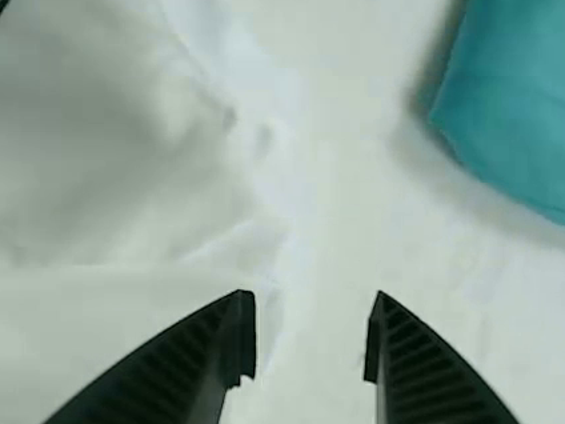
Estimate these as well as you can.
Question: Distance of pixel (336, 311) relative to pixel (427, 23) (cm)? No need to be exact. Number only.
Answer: 11

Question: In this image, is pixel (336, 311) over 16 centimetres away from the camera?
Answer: yep

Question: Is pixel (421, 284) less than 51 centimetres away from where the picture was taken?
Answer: yep

